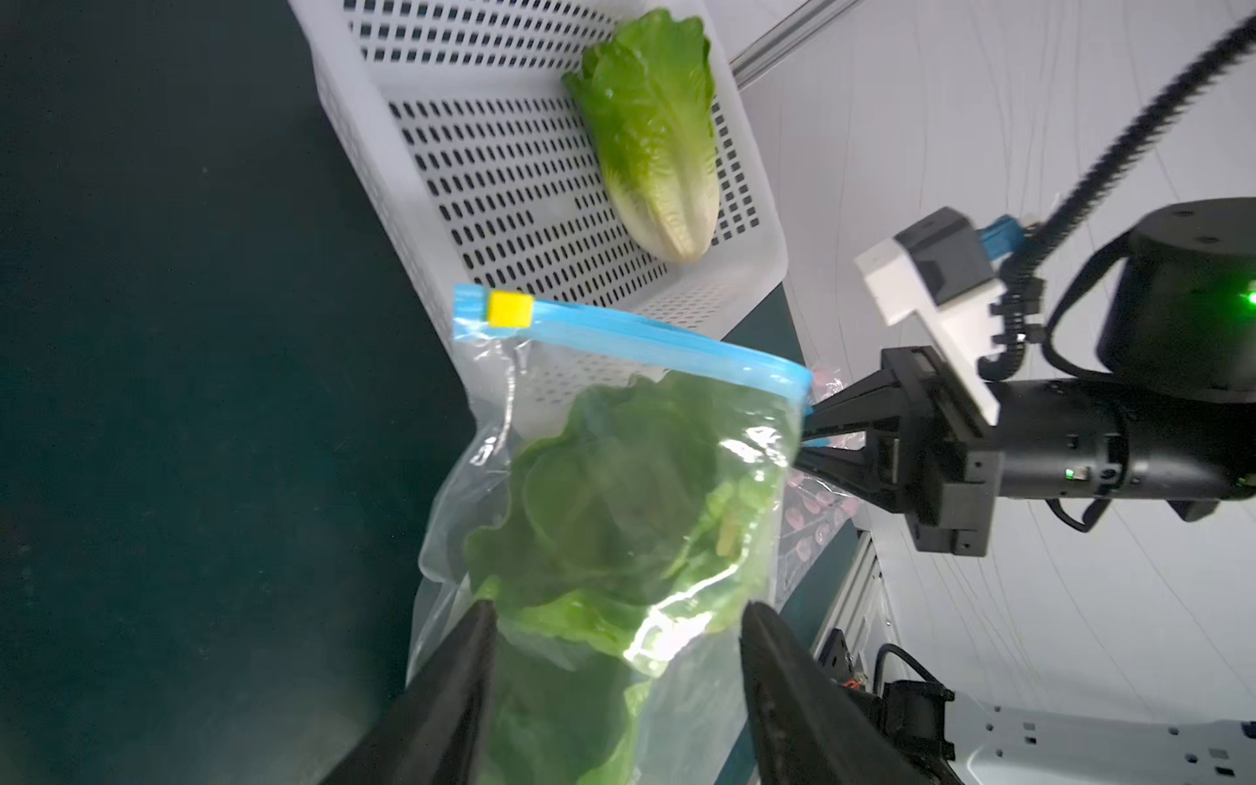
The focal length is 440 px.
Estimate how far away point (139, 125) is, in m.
0.196
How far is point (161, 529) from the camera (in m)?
0.182
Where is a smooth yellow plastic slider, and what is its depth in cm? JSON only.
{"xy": [507, 303], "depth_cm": 12.7}
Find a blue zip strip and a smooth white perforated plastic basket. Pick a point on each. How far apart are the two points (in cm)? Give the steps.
Blue zip strip: at (569, 322), depth ≈ 13.3 cm
Smooth white perforated plastic basket: at (447, 102), depth ≈ 30.1 cm
Offset across the image ≈ 19.1 cm
Depth offset = 30.1 - 13.3 = 16.8 cm
Straight-line distance = √(offset across the image² + depth offset²) = √(19.1² + 16.8²) = 25.4 cm
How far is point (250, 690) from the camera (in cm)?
19.2
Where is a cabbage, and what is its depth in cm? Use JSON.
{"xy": [643, 86], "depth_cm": 32.0}
